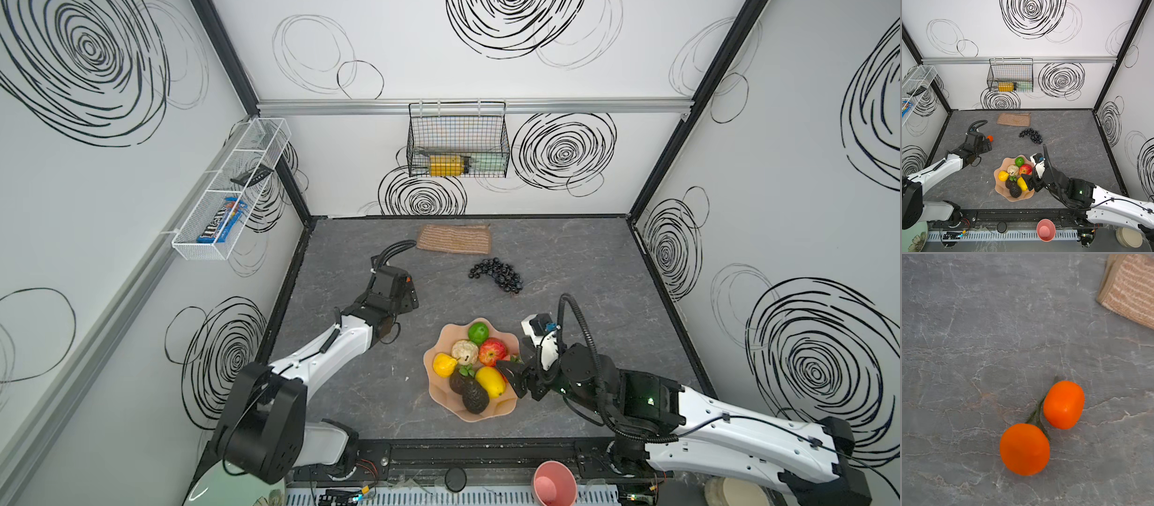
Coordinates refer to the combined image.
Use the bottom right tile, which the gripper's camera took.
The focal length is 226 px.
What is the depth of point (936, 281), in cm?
26.7
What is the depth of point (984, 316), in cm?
26.0
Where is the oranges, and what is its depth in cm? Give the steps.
Location: (1024, 449)
Edge pixels: (1006, 467), (1082, 391)
Size in pixels = sqrt((1082 - 1006)**2 + (467 - 391)**2) = 107 px
Physical size ~ 9.2 cm
Distance = focal length * physical size / size in pixels = 226 * 9.2 / 107 = 19.4 cm
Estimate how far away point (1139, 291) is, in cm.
29.8
